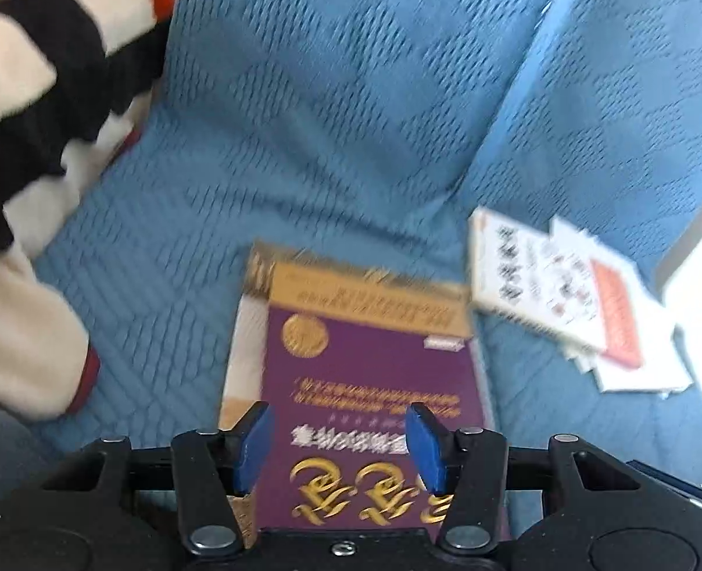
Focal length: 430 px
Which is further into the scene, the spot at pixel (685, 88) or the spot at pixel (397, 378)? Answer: The spot at pixel (685, 88)
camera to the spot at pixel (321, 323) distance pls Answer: ~0.296 m
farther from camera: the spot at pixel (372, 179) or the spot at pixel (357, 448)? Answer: The spot at pixel (372, 179)
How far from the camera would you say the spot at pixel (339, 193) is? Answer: ~0.431 m
